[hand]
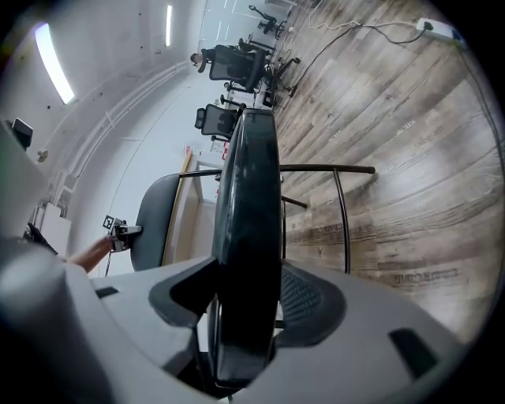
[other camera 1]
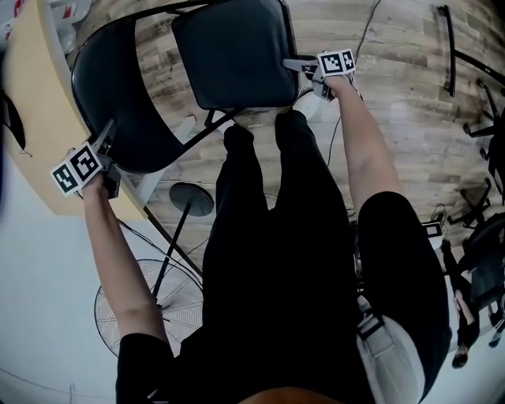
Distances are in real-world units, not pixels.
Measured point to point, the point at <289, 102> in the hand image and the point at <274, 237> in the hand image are 148.1 centimeters apart.
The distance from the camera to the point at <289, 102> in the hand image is 100.1 centimeters.
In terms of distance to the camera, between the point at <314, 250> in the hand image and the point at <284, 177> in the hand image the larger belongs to the point at <284, 177> in the hand image.
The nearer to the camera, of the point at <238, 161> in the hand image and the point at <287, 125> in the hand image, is the point at <238, 161> in the hand image.
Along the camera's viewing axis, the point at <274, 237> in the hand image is 8.8 centimeters out.
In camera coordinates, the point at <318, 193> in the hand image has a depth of 57.8 centimeters.
